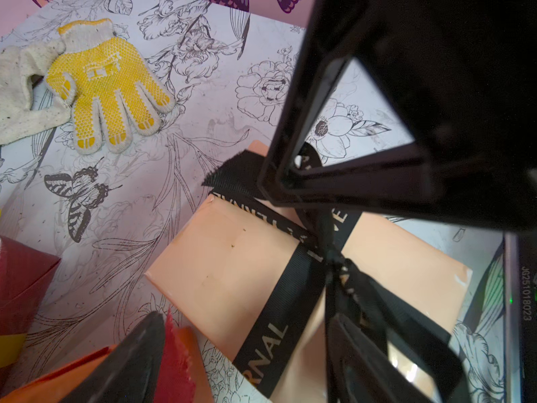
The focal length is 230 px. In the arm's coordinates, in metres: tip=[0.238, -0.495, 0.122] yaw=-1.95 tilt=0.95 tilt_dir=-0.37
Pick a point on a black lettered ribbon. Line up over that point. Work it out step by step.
Black lettered ribbon: pixel (271, 313)
Spot straight below the gripper: (248, 324)
Error right in the picture ≈ 0.013 m
Error up in the picture ≈ 0.005 m
Picture right, in the arm's axes = (cos(yaw), sin(yaw)) = (cos(-1.95), sin(-1.95)) = (-0.370, -0.929)
Picture up, in the arm's axes = (-sin(yaw), cos(yaw)) = (0.929, -0.370)
Move = error right × picture right + error up × picture up = 0.013 × (-0.370, -0.929) + 0.005 × (0.929, -0.370) = (0.000, -0.014) m
New position = tip + move = (0.238, -0.495) + (0.000, -0.014) = (0.238, -0.509) m
Distance to move = √(0.000² + (-0.014)²) = 0.014 m
Already lined up (within 0.02 m)? 0.014 < 0.02, so yes
